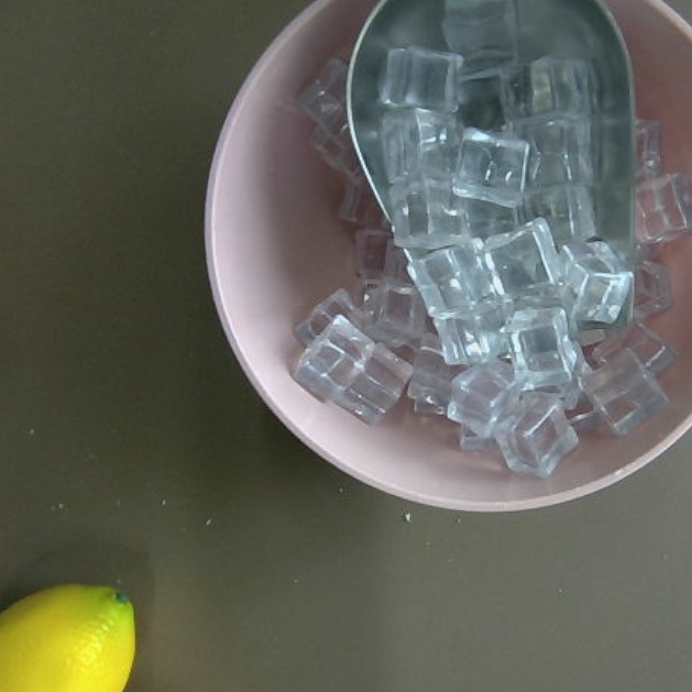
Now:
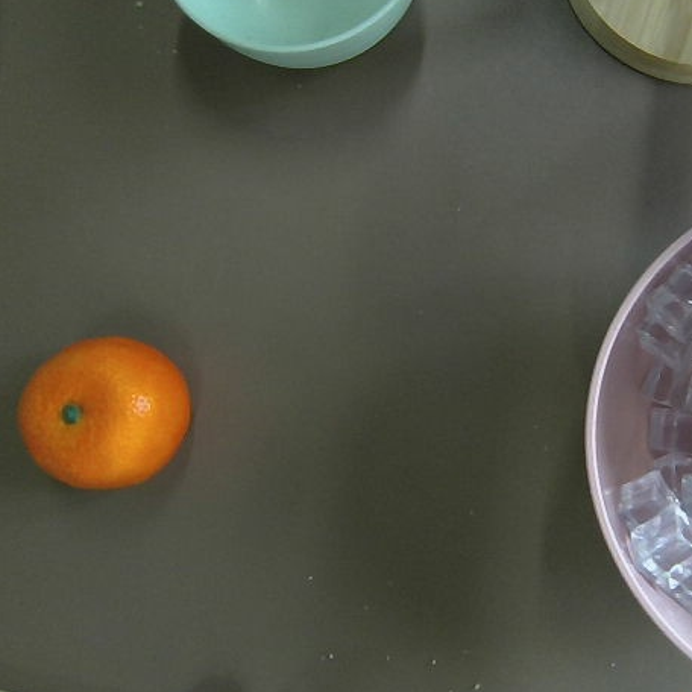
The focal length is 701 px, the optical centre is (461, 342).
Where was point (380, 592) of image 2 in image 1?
[103, 440]
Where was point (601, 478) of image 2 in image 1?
[237, 287]
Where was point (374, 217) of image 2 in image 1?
[59, 45]
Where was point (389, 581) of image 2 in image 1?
[112, 429]
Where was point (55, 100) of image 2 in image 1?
out of view
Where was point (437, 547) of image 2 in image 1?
[158, 390]
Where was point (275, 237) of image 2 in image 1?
out of view
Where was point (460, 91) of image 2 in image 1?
out of view
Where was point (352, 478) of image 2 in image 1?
[64, 328]
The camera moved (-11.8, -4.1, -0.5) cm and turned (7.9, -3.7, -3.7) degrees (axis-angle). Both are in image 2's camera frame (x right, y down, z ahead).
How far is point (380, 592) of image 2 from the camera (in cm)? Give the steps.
Same point in image 1: (103, 440)
Lens distortion: small
Corrected for the turn = (103, 440) rotated by (-7.9, 3.7, 3.7) degrees = (141, 514)
Disparity in x = 141 - 380 = -239 px
Pixels from centre = 141 - 461 = -320 px
Depth = (focal length * move right - pixels from centre * move ahead) / disparity = (701 * (-11.8) - (-320) * (-0.5)) / (-239) = (-8271.8 - 160) / (-239) = -8431.8 / (-239) = 35.3 cm
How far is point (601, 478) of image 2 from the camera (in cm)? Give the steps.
Same point in image 1: (237, 287)
Lens distortion: small
Corrected for the turn = (237, 287) rotated by (-7.9, 3.7, 3.7) degrees = (287, 371)
Disparity in x = 287 - 601 = -314 px
Pixels from centre = 287 - 461 = -174 px
Depth = (focal length * move right - pixels from centre * move ahead) / disparity = (701 * (-11.8) - (-174) * (-0.5)) / (-314) = (-8271.8 - 87) / (-314) = -8358.8 / (-314) = 26.6 cm
